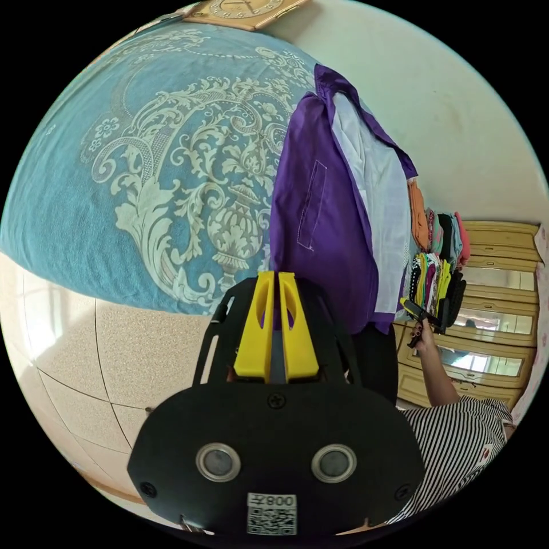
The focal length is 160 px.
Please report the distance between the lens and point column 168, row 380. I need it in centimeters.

76.6 centimeters

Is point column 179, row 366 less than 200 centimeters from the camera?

Yep

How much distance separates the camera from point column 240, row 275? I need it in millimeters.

237 millimeters

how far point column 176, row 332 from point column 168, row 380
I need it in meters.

0.351 meters

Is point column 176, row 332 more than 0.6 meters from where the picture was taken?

Yep

